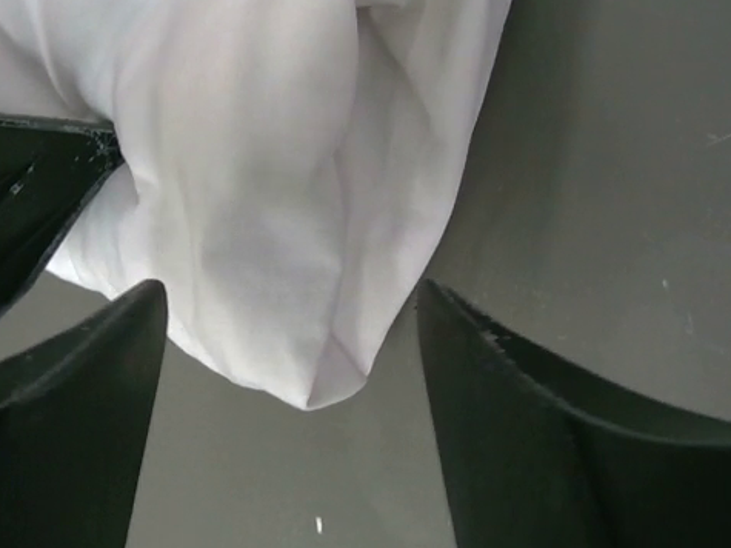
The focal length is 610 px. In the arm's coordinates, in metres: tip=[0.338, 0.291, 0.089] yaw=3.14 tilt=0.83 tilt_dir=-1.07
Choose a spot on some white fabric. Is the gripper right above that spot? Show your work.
White fabric: pixel (280, 28)
Spot straight below the gripper: (338, 265)
Gap right in the picture ≈ -0.013 m
Gap up in the picture ≈ 0.065 m
Picture right, in the arm's axes = (cos(yaw), sin(yaw)) = (cos(3.14), sin(3.14)) = (-1.000, 0.002)
Picture up, in the arm's axes = (-sin(yaw), cos(yaw)) = (-0.002, -1.000)
Move = gap right · picture right + gap up · picture up = -0.013 · (-1.000, 0.002) + 0.065 · (-0.002, -1.000) = (0.013, -0.065) m
Goal = tip + move = (0.338, 0.291) + (0.013, -0.065) = (0.351, 0.226) m
Distance to move = √(0.013² + (-0.065)²) = 0.066 m
Lined up (within 0.02 m)? 0.066 ≥ 0.02, so no
